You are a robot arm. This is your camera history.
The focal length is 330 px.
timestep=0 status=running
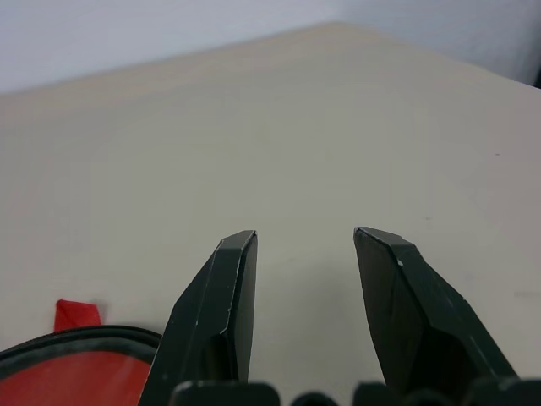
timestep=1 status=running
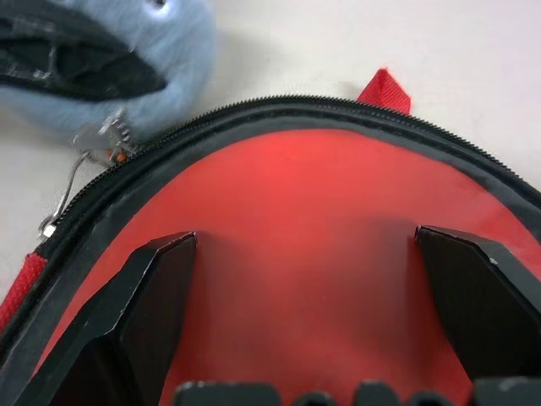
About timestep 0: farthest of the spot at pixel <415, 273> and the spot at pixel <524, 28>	The spot at pixel <524, 28>.
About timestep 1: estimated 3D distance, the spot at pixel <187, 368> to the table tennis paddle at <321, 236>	51 mm.
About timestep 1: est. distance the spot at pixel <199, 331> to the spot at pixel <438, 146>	102 mm.
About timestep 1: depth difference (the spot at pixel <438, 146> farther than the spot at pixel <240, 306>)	28 mm.
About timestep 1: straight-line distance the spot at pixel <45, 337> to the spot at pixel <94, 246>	26 mm.
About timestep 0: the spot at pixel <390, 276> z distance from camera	73 mm.
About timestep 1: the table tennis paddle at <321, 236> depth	101 mm.
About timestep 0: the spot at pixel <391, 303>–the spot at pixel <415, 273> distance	9 mm.
